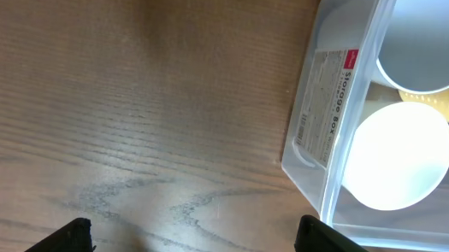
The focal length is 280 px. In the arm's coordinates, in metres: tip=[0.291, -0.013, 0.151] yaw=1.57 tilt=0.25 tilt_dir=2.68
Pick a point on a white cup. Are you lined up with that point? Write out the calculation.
White cup: pixel (400, 157)
Where the gripper would land: (167, 128)
Gap right in the image ≈ 0.151 m
Gap up in the image ≈ -0.002 m
Image right, in the arm's axes = (cos(yaw), sin(yaw)) = (cos(1.57), sin(1.57)) = (0.001, 1.000)
Image up, in the arm's axes = (-sin(yaw), cos(yaw)) = (-1.000, 0.001)
Move = gap right × image right + gap up × image up = 0.151 × (0.001, 1.000) + (-0.002) × (-1.000, 0.001) = (0.002, 0.151) m
Goal = tip + move = (0.291, -0.013) + (0.002, 0.151) = (0.293, 0.138) m
Length of the move = √(0.002² + 0.151²) = 0.151 m
Lined up (within 0.02 m)? 0.151 ≥ 0.02, so no
